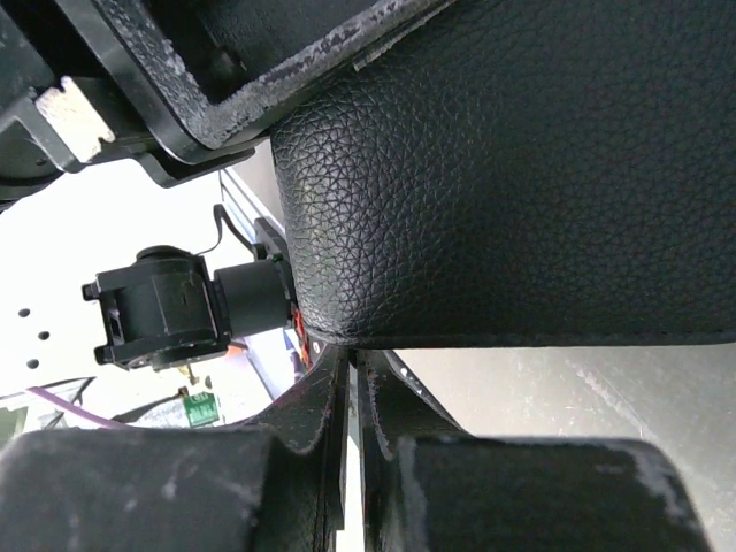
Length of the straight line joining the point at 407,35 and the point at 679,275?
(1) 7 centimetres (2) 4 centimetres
(1)
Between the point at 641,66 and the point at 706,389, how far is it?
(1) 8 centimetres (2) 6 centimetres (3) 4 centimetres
(1)
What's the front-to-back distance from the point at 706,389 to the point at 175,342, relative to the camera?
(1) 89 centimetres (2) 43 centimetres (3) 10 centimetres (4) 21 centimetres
(4)
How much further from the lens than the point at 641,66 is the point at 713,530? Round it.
4 centimetres
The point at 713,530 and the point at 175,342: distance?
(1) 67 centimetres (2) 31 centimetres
(2)
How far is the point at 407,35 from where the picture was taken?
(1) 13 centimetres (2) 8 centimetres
(2)
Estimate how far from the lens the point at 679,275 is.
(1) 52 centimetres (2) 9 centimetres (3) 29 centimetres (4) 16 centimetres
(2)
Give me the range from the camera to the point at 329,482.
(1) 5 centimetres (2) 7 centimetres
(1)
